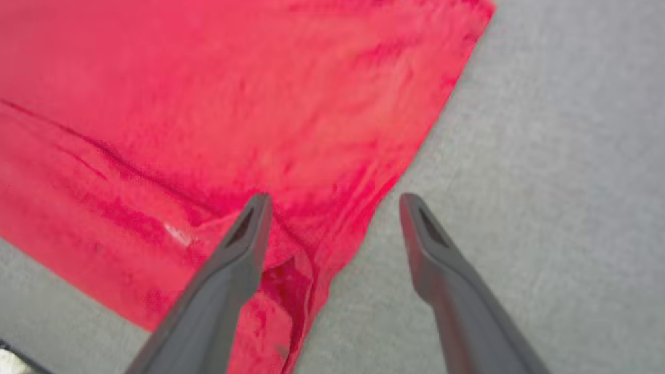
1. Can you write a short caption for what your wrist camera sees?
Two dark gripper fingers hover over a creased red cloth lying on a plain grey surface.
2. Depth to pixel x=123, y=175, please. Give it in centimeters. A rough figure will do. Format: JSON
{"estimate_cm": 17}
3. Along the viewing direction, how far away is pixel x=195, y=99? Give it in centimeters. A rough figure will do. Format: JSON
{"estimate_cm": 18}
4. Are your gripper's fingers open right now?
Yes, there is a gap between my two fingers.
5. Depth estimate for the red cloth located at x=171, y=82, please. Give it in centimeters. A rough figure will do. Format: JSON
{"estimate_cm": 18}
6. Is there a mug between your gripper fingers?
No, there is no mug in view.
